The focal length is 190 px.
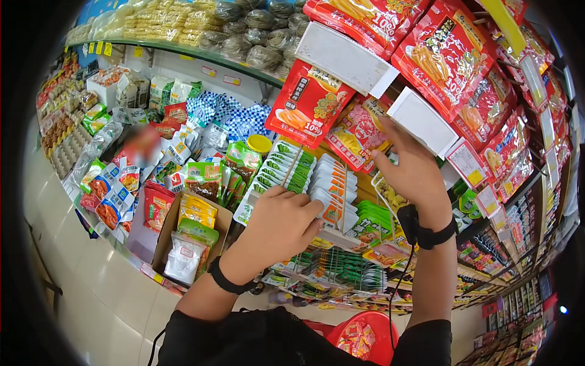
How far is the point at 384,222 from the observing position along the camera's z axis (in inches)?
17.91

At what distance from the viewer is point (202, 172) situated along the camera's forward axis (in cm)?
56.1

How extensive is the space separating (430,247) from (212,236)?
0.563 m

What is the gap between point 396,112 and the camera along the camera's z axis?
17.1cm

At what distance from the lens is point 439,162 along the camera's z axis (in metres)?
0.266

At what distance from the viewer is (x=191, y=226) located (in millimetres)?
481

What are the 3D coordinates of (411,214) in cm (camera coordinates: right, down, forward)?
(16.9, 4.9, 26.8)

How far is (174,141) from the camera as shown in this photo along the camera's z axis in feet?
2.105

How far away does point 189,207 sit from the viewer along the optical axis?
0.489 m

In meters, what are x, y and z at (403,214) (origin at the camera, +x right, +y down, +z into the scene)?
(0.163, 0.052, 0.285)

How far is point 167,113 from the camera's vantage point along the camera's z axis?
753 millimetres

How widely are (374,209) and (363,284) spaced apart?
39.7cm

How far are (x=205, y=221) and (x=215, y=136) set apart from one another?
1.477 ft

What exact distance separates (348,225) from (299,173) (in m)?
0.165

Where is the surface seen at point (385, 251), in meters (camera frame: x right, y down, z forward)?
(0.162, 0.137, 0.347)

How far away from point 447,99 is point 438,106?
16mm

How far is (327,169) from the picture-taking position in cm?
47.7
